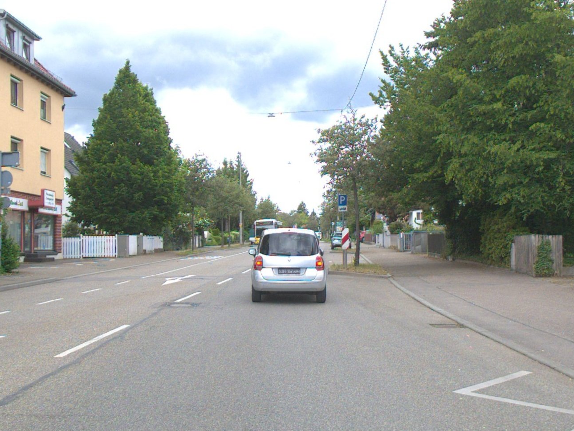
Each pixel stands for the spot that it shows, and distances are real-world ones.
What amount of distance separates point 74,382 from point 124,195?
130 feet

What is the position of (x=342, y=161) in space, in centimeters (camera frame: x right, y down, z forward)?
(200, -187, 2610)

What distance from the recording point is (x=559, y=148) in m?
24.1

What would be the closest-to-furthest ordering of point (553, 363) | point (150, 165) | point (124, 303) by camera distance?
point (553, 363)
point (124, 303)
point (150, 165)

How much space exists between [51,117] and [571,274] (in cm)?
2815

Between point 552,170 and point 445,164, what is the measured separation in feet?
23.1

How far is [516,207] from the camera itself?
23.5 meters

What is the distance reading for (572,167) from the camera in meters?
22.1

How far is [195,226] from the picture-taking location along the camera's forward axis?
236ft

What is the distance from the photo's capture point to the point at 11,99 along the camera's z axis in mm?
34072

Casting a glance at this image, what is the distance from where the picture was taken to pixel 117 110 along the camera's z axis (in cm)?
4908

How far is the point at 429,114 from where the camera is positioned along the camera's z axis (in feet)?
84.0

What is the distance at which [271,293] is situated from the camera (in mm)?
15004

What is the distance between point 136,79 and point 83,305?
3588 centimetres

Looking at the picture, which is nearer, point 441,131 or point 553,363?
point 553,363

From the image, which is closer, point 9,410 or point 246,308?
point 9,410

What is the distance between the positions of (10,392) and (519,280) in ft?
54.0

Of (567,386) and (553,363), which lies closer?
(567,386)

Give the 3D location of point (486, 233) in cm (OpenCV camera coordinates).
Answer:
(730, 62, 2626)

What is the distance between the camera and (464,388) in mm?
7235

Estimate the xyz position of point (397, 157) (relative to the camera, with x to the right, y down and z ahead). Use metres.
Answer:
(4.20, -2.11, 27.30)

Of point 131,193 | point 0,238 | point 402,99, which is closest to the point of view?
point 0,238

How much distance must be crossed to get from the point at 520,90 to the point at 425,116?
333 centimetres
